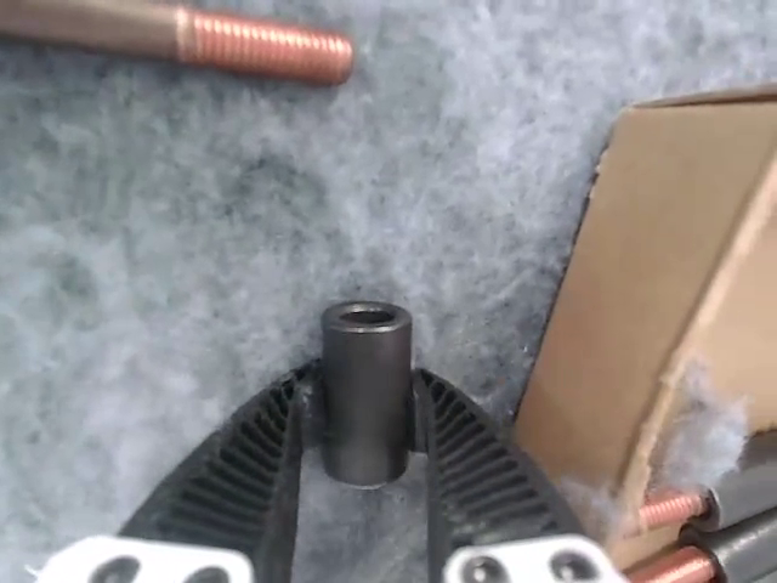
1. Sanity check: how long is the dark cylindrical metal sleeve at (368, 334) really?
0.04m
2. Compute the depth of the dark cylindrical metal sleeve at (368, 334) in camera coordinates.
0.10m
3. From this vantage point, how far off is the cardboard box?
0.09m
